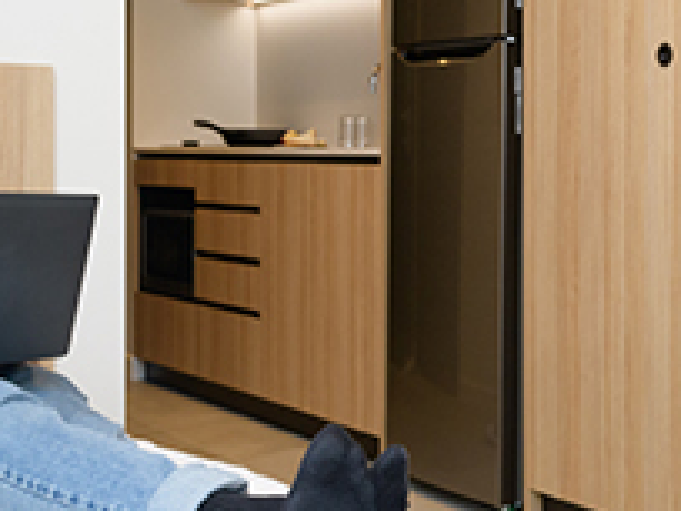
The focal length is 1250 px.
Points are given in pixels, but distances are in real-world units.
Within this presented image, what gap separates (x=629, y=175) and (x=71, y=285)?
1330mm

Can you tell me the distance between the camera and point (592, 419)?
2.68 m

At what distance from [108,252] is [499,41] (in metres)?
1.07

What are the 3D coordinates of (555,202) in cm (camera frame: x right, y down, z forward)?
(48, -12, 276)

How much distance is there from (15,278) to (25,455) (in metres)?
0.29

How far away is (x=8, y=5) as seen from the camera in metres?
2.24

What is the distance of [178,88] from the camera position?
4.86 m

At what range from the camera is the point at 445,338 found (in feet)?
10.3

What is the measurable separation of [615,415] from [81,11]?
1.33 metres

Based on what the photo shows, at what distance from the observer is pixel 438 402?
10.5 ft

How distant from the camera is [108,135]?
2.36 metres

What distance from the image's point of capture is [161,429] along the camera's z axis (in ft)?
13.5

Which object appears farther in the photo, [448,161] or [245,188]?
[245,188]

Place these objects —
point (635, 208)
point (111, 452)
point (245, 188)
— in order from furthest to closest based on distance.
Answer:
point (245, 188), point (635, 208), point (111, 452)

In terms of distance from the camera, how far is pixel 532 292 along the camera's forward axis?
2848 millimetres

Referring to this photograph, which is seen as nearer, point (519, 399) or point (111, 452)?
point (111, 452)

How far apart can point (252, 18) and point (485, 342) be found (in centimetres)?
242

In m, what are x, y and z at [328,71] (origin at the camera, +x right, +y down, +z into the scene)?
(-0.03, -0.66, 4.54)

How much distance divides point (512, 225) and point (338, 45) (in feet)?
5.63

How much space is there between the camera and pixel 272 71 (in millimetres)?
4916

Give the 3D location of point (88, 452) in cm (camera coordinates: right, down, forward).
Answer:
(-25, 20, 133)

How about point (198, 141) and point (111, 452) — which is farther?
point (198, 141)

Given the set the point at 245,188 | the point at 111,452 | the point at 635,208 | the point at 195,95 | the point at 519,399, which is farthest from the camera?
the point at 195,95
